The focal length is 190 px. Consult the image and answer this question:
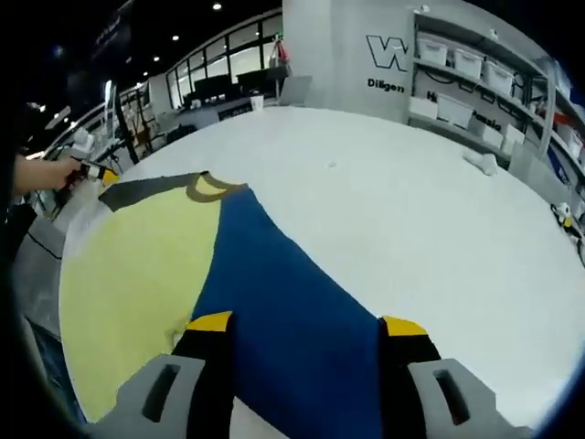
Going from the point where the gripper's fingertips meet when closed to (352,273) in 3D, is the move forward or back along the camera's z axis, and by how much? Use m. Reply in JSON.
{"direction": "forward", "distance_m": 0.053}

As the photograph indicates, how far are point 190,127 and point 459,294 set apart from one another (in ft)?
9.650

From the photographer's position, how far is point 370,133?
52.0cm

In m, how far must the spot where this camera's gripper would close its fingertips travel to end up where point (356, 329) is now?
0.043

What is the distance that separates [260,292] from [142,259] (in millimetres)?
181

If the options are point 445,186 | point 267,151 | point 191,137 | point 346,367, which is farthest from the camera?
point 191,137

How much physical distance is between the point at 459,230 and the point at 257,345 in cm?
28.9

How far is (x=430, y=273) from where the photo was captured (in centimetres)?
17.2

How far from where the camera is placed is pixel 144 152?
9.203 feet

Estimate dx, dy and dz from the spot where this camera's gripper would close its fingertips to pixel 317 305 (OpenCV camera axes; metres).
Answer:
(0.001, 0.010, 0.028)

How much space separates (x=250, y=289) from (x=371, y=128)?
2.058 ft

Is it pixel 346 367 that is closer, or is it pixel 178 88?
pixel 346 367

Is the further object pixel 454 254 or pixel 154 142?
pixel 154 142

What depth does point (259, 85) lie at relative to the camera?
2259 mm

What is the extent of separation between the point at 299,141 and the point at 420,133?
0.508 metres

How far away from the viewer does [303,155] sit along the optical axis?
379 mm

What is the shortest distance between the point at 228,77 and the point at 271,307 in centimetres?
325.2

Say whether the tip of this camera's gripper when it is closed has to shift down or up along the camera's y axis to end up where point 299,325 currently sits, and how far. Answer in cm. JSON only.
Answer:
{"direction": "down", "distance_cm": 2.2}

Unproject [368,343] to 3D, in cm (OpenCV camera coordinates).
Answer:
(5.2, 9.1, 12.8)

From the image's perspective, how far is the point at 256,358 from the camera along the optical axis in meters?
0.121

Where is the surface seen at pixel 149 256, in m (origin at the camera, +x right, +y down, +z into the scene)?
(-0.203, 0.036, 0.195)

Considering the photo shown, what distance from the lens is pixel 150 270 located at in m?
0.180

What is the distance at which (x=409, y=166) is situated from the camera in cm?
35.1

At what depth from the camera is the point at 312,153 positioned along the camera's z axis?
38.9 cm

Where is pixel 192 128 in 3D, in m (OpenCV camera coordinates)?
(-1.509, -1.374, 2.064)

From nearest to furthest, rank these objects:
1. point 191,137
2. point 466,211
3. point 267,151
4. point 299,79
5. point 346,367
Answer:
point 346,367 → point 466,211 → point 267,151 → point 191,137 → point 299,79

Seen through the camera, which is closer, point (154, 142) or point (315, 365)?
point (315, 365)
